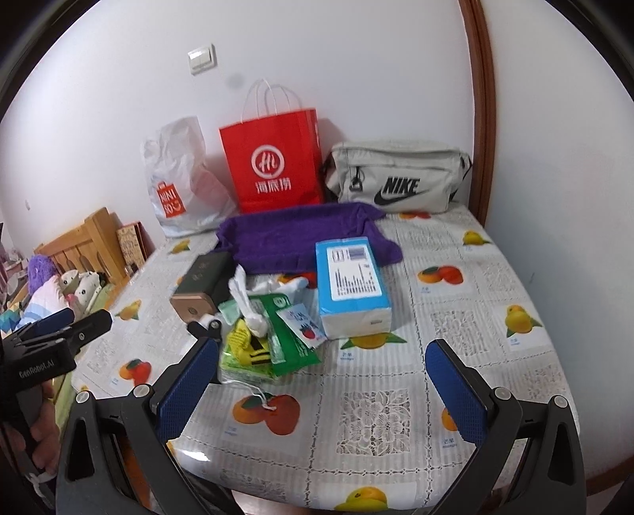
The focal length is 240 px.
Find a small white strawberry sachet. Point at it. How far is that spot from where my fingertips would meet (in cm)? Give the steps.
Where the fingertips would meet: at (324, 336), depth ≈ 12.9 cm
Small white strawberry sachet: at (296, 317), depth ≈ 30.1 cm
Ahead = object depth − fingertip depth = 30.1 − 12.9 = 17.2 cm
Right of the fingertips ≈ -3.4 cm
Down from the fingertips ≈ 2.4 cm
Straight-line distance = √(ahead² + right² + down²) = √(17.2² + (-3.4)² + 2.4²) = 17.7 cm
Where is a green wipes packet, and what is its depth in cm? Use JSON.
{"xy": [289, 353], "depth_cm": 26.4}
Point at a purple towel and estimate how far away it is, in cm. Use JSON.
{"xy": [269, 242], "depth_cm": 53.3}
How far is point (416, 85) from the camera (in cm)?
49.6
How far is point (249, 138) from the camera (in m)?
0.515
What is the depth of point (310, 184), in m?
0.580
